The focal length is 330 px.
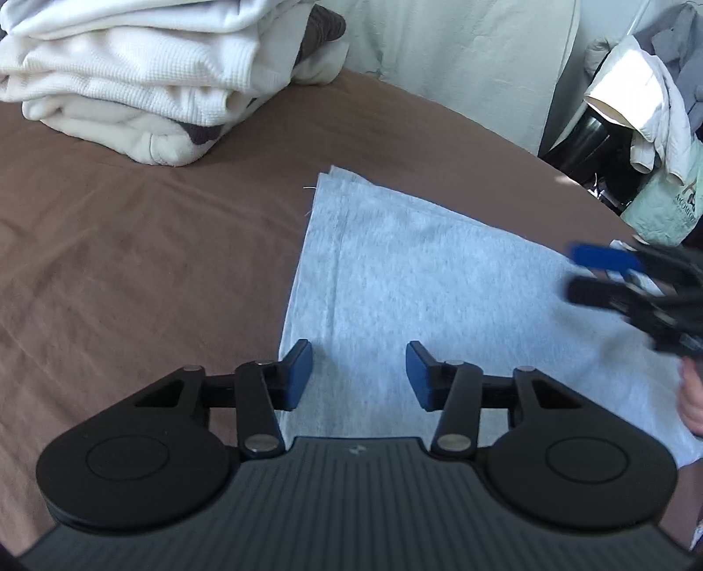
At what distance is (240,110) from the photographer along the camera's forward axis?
0.575ft

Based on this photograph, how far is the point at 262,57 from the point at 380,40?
598 mm

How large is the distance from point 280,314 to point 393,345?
66 millimetres

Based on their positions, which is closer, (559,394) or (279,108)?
(559,394)

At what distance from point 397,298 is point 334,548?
174mm

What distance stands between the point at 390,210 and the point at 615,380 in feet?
0.850

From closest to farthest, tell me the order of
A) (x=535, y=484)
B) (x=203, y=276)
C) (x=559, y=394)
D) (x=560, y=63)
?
(x=535, y=484)
(x=559, y=394)
(x=203, y=276)
(x=560, y=63)

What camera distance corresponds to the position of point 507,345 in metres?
0.209

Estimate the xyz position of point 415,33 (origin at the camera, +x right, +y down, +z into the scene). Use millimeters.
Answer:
(130, -534, 570)

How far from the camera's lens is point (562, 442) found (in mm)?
54

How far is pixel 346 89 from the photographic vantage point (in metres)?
0.427

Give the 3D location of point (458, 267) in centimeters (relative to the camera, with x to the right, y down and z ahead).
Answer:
(7.7, -0.6, 24.0)

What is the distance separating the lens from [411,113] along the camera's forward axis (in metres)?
0.451

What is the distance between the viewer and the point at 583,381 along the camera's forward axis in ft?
0.675

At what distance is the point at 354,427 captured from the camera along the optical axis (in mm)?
148

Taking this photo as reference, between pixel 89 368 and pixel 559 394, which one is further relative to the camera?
pixel 89 368

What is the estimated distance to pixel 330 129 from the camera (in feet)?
1.073

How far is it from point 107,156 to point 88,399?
200 millimetres

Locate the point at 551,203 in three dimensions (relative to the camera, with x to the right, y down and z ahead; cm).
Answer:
(30.5, -11.4, 44.1)

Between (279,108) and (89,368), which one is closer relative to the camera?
(89,368)

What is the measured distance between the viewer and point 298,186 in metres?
0.252

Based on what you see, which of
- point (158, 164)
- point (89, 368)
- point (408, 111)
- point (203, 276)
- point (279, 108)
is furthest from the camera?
point (408, 111)

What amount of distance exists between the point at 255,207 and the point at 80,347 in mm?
149
